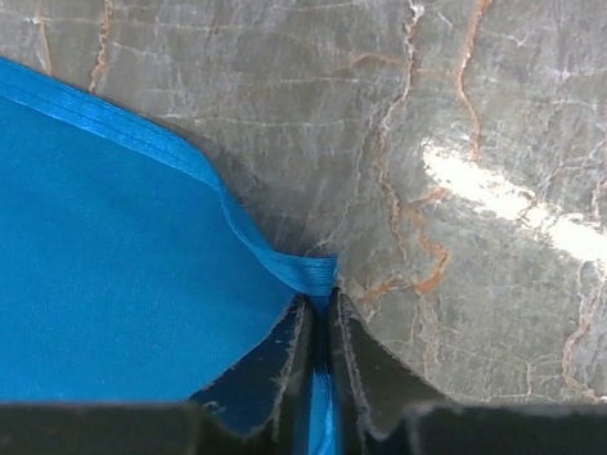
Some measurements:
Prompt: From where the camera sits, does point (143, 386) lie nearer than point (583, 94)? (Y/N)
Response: N.

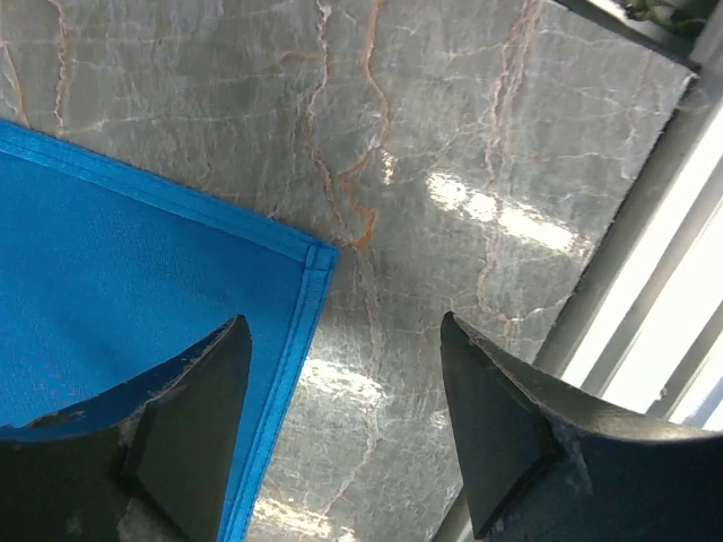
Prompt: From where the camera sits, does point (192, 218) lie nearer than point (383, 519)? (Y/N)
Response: Y.

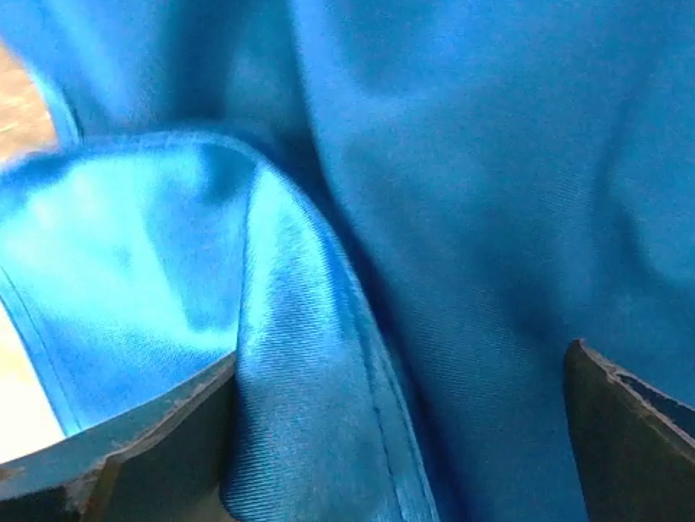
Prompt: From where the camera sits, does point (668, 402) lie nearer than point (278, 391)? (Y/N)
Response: Y.

